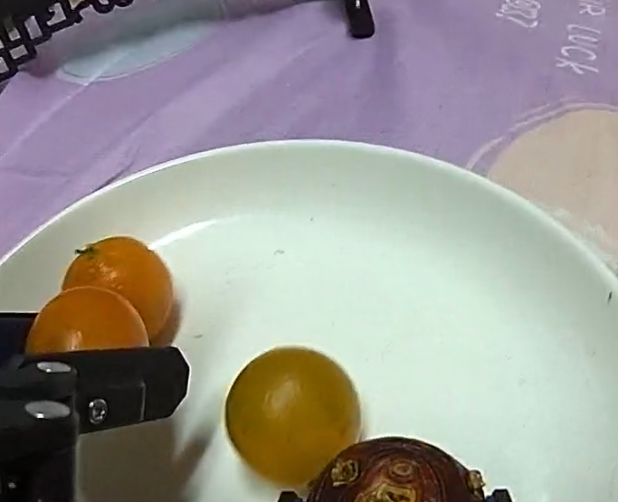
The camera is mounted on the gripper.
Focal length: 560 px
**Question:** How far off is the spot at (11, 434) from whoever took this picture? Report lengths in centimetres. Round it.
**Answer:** 7 cm.

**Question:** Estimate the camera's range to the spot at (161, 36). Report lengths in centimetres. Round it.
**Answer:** 44 cm.

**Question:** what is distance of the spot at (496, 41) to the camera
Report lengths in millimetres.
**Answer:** 336 mm.

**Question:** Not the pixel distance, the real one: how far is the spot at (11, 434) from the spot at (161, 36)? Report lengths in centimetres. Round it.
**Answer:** 44 cm.

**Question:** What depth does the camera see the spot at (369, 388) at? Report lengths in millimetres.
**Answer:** 167 mm.

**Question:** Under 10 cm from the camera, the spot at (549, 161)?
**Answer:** No.

